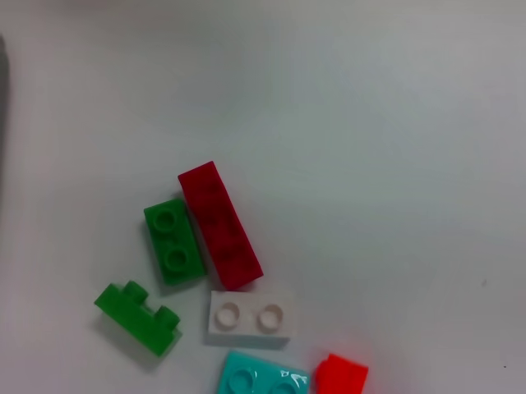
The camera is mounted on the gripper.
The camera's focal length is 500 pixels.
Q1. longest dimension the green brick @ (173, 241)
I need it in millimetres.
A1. 30 millimetres

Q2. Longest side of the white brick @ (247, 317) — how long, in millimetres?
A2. 31 millimetres

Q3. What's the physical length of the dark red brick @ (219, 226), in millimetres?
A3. 48 millimetres

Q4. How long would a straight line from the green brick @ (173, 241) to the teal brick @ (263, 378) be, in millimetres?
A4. 58 millimetres

